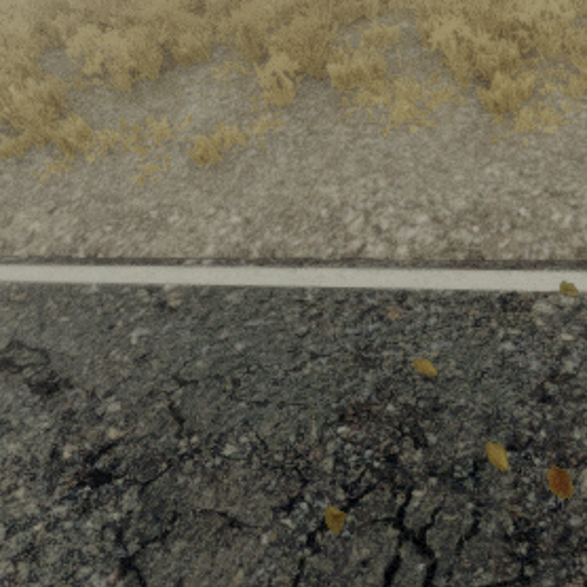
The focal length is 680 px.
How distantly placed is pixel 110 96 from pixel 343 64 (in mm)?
2577

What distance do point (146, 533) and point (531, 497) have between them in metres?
1.91

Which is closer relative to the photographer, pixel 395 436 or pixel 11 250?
pixel 395 436

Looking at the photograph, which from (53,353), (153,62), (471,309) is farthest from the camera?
(153,62)

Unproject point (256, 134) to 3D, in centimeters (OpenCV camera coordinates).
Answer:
(-33, -148, 610)

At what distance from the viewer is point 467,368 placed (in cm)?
384

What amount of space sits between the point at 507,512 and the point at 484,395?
0.60 metres

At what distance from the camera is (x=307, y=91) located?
6293mm

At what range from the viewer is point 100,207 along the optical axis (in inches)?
238

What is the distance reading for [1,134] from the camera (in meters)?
6.87

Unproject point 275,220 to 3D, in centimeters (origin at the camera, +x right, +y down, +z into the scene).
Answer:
(-12, -60, 530)

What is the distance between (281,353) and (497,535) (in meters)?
1.60

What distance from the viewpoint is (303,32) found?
6058 millimetres

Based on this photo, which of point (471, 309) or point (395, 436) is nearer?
point (395, 436)

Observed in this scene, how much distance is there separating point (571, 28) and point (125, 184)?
4192mm

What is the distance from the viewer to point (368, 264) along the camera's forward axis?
15.1ft

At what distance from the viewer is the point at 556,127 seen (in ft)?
16.3

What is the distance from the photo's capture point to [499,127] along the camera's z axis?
5.22 metres

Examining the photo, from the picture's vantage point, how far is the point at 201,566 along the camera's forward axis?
3642mm

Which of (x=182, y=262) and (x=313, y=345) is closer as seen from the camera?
(x=313, y=345)

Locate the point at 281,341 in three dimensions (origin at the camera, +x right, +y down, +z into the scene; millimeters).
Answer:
(-47, 253, 4364)

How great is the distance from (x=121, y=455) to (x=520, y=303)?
2430mm

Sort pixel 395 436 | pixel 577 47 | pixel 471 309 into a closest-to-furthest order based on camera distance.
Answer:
pixel 395 436 < pixel 471 309 < pixel 577 47
